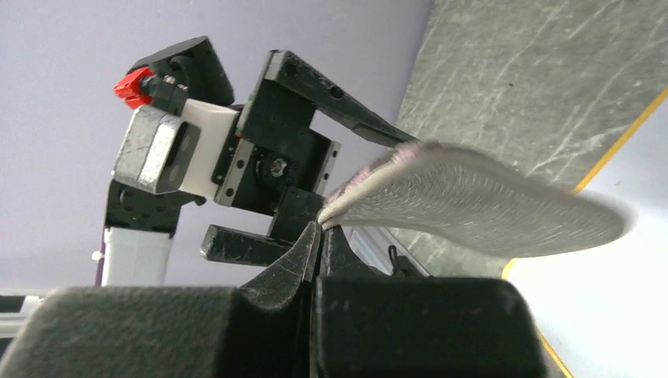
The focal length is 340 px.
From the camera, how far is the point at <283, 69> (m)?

roughly 0.208 m

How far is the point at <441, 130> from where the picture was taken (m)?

roughly 0.577 m

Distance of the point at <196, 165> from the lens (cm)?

roughly 21.7 cm

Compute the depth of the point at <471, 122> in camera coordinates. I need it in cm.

roughly 51.5 cm

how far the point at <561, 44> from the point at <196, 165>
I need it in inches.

roughly 16.8 in

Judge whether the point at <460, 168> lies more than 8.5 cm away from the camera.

yes

